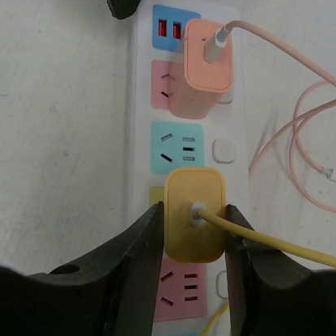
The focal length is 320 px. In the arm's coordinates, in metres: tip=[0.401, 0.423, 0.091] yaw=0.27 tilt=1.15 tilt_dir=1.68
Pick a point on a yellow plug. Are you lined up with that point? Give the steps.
Yellow plug: at (185, 195)
Going straight down, the gripper lands at: (195, 212)
Error right in the picture ≈ -0.007 m
Error up in the picture ≈ 0.006 m
Picture right, in the arm's axes = (cos(yaw), sin(yaw)) = (cos(0.27), sin(0.27)) = (0.964, 0.267)
Picture up, in the arm's axes = (-sin(yaw), cos(yaw)) = (-0.267, 0.964)
Move = error right * picture right + error up * picture up = -0.007 * (0.964, 0.267) + 0.006 * (-0.267, 0.964) = (-0.008, 0.004) m
Target = tip + move = (0.401, 0.423) + (-0.008, 0.004) = (0.393, 0.427) m
Distance to move = sqrt((-0.008)^2 + 0.004^2) = 0.009 m
Lined up (within 0.02 m)? 0.009 < 0.02, so yes
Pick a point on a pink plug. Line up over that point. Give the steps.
Pink plug: at (207, 70)
Going straight down, the gripper lands at: (195, 212)
Error right in the picture ≈ 0.004 m
Error up in the picture ≈ 0.075 m
Picture right, in the arm's axes = (cos(yaw), sin(yaw)) = (cos(0.27), sin(0.27)) = (0.964, 0.267)
Picture up, in the arm's axes = (-sin(yaw), cos(yaw)) = (-0.267, 0.964)
Move = error right * picture right + error up * picture up = 0.004 * (0.964, 0.267) + 0.075 * (-0.267, 0.964) = (-0.016, 0.073) m
Target = tip + move = (0.401, 0.423) + (-0.016, 0.073) = (0.385, 0.496) m
Distance to move = sqrt((-0.016)^2 + 0.073^2) = 0.075 m
Lined up already (within 0.02 m)? 0.075 >= 0.02, so no
